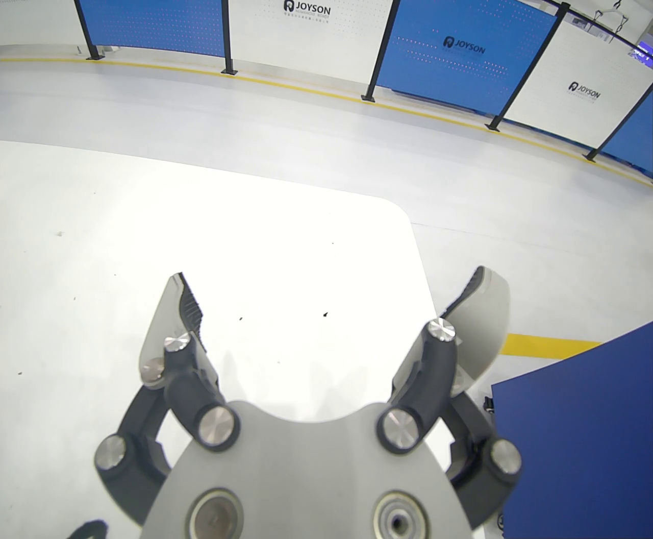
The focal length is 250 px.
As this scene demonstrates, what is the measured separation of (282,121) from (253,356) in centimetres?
200.9

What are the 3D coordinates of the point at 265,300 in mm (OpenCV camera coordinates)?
(-58, 42, 282)

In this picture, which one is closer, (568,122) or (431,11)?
(431,11)

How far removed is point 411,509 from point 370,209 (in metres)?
0.397

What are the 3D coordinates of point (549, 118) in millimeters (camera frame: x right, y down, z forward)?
(2582, -1597, 2408)

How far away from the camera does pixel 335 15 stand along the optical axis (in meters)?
1.942

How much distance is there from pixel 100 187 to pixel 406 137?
7.289 feet

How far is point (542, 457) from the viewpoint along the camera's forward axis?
21.25 inches

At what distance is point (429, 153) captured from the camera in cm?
193.1

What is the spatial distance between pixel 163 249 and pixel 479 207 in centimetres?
186.9

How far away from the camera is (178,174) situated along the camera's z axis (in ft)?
1.276

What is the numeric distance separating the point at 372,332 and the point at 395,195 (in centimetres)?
141.6

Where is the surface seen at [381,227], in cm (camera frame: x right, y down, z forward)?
(10.4, -5.7, 38.8)

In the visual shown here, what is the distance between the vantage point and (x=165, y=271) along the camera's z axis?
0.284 m

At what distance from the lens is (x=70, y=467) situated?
6.58 inches

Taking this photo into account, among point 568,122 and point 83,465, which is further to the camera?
point 568,122

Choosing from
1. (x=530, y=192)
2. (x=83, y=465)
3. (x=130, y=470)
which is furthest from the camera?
(x=530, y=192)

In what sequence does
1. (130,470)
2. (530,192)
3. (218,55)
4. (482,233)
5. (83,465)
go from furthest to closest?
(218,55), (530,192), (482,233), (83,465), (130,470)

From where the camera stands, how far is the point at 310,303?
28.8cm

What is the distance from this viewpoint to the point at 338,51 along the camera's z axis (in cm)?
215.0

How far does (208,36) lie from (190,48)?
228 millimetres

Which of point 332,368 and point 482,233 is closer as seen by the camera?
point 332,368

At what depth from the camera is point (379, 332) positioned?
0.914ft
